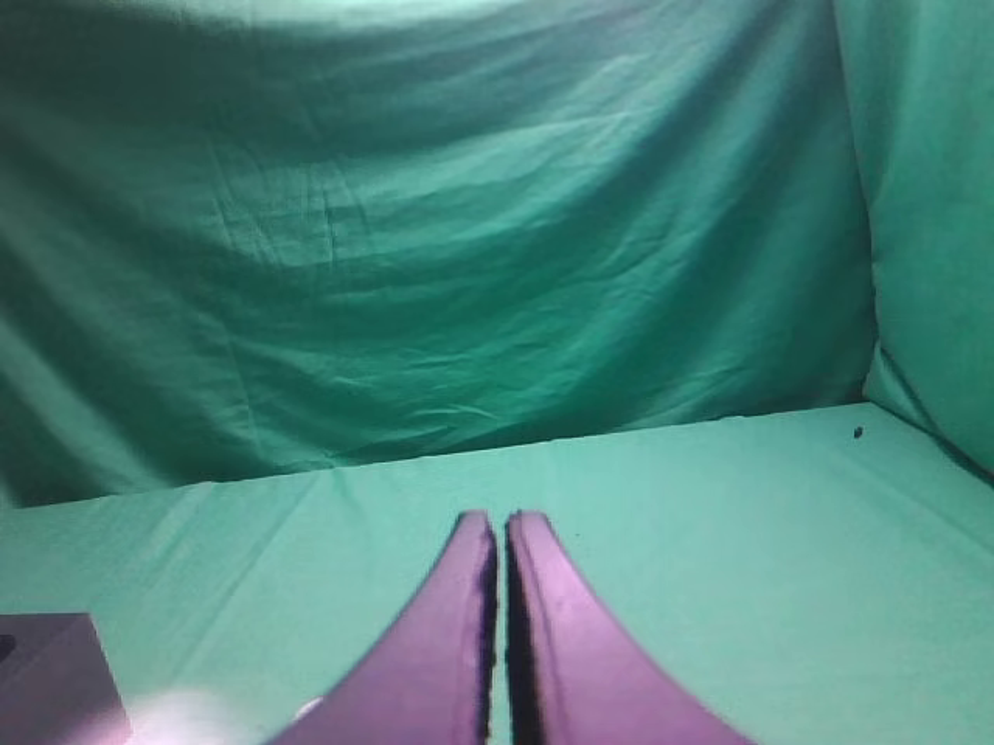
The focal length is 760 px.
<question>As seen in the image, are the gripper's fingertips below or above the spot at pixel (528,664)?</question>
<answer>above</answer>
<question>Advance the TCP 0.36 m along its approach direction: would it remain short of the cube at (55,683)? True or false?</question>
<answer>false</answer>
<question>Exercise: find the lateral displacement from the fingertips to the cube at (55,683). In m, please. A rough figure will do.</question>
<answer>0.22 to the left</answer>
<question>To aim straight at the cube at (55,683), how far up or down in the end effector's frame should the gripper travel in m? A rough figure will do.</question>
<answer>0.24 down</answer>
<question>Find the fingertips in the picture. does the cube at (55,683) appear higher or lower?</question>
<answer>lower</answer>
